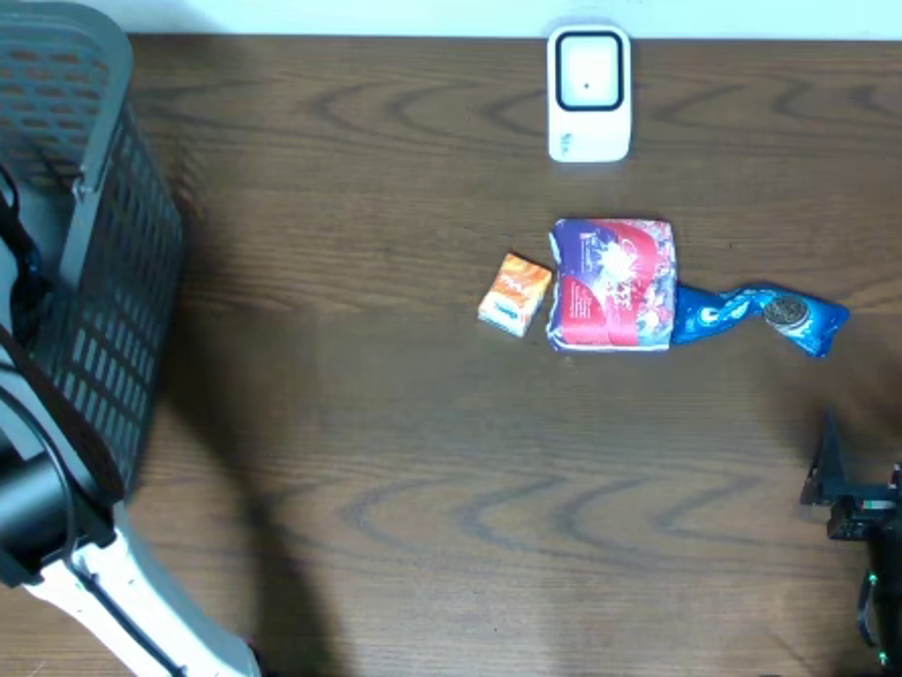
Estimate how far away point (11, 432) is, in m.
0.51
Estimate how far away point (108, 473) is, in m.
0.56
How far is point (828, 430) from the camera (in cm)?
74.3
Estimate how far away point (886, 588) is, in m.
0.70
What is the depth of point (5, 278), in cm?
64.6
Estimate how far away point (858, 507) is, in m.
0.70
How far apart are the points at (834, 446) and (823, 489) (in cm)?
4.2
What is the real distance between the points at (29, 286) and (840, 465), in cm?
66.1
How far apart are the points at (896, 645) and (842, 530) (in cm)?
9.7
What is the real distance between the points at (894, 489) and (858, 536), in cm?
6.0
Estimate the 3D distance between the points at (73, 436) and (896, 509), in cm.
56.7
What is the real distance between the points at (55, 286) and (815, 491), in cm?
69.0
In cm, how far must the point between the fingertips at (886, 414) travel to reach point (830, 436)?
6.4
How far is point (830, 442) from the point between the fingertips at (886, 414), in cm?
6.9
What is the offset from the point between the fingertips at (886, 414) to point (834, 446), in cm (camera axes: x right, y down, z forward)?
-5.5, 2.4, -3.5
